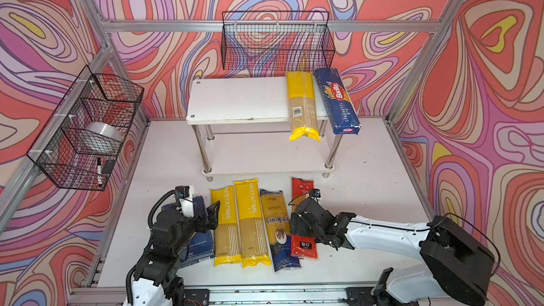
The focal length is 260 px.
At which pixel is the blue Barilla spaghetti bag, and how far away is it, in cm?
(343, 123), 68.8 cm
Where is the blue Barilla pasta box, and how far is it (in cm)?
(200, 246), 78.9 cm
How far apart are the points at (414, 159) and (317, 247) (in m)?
0.607
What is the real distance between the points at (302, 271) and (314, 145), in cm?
46.6
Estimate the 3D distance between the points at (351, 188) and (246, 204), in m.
0.414
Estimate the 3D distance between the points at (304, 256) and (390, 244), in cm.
35.5
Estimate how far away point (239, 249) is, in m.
0.838
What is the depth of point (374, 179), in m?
1.035
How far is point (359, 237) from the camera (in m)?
0.585
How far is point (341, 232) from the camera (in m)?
0.613
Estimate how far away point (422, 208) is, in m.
0.954
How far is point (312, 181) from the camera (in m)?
1.013
